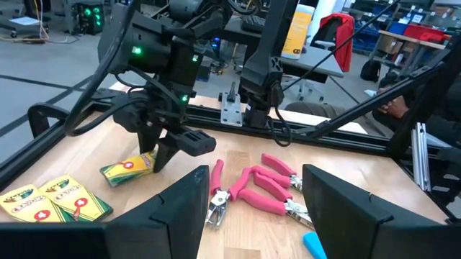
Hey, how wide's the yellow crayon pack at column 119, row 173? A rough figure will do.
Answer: about 3 cm
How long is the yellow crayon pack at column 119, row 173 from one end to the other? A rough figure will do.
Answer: about 7 cm
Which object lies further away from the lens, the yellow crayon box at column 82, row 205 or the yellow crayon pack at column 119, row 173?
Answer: the yellow crayon pack
